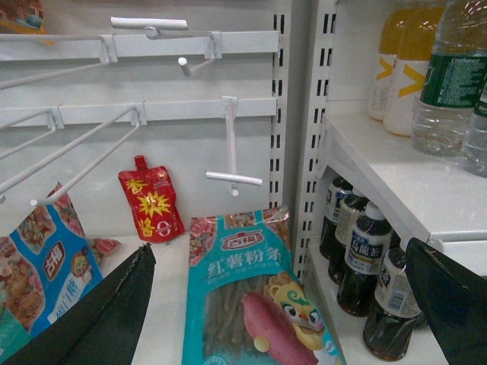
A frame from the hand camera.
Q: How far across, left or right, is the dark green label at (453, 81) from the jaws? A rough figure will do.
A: right by 21 cm
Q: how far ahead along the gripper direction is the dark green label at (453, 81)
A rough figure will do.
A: 27 cm
